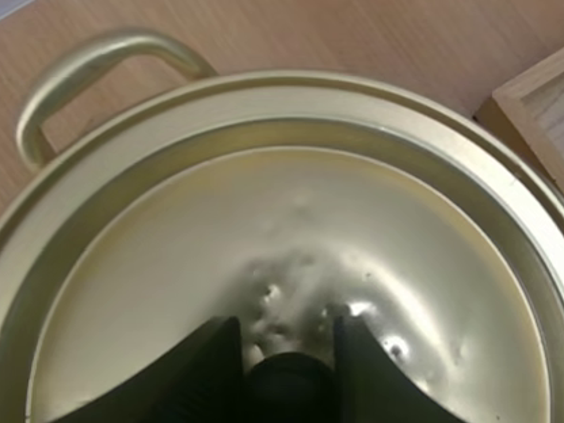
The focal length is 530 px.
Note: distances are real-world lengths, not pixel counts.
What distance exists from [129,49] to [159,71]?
9.7cm

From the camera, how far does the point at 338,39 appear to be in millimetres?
223

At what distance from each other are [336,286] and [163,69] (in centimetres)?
13.3

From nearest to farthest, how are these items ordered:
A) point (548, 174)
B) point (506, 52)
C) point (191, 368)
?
1. point (191, 368)
2. point (548, 174)
3. point (506, 52)

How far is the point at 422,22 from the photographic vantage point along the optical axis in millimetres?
221

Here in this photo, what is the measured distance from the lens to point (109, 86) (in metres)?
0.230

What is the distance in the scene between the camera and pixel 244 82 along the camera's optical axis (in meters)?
0.140

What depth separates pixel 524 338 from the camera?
0.430 feet

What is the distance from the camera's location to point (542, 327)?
130mm

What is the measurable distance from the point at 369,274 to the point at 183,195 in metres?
0.055

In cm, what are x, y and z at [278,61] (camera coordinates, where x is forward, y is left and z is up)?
(22.4, 0.1, 6.3)

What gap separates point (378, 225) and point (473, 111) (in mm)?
99

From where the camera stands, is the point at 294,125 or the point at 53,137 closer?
the point at 294,125

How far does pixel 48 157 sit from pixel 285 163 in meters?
0.059

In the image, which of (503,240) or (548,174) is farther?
(548,174)

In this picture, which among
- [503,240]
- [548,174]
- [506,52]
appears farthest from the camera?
[506,52]

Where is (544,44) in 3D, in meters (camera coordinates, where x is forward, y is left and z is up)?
(0.213, -0.111, 0.072)

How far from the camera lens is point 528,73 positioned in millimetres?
188

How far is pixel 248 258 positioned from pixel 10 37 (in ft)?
0.537

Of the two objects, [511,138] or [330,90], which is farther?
[511,138]

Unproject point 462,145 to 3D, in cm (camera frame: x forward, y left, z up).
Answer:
(13.4, -4.7, 1.7)

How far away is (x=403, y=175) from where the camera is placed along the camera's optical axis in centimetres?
14.1

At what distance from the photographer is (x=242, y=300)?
0.146m
